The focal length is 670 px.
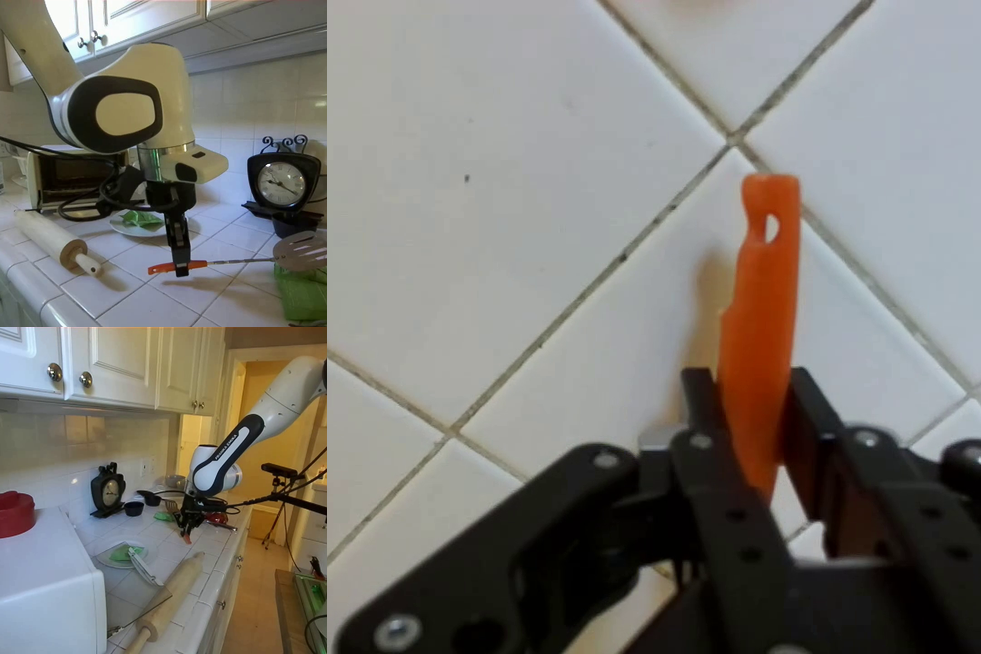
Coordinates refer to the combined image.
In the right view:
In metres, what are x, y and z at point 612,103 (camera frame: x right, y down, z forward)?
(-0.010, -0.052, 0.155)

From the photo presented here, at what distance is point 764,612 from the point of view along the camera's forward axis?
0.076 metres

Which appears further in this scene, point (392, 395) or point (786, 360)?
point (392, 395)

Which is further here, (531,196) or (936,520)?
(531,196)

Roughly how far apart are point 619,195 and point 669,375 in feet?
0.178

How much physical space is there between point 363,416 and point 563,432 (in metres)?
0.056

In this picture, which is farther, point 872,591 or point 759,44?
point 759,44

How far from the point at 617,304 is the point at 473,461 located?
6.5 cm

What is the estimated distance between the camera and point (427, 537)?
204 mm

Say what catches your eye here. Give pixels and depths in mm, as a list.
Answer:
- spatula (766, 283): 152 mm

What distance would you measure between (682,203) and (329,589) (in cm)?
16.5

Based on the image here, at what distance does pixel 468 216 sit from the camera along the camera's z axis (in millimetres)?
162

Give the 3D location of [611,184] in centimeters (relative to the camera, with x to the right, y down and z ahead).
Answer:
(-1.1, -3.5, 16.3)

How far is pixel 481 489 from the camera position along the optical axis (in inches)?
7.81

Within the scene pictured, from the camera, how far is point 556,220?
16.6 centimetres

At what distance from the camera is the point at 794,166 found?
0.550ft

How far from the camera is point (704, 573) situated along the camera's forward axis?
0.086 m

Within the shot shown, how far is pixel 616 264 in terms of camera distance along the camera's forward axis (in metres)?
0.173
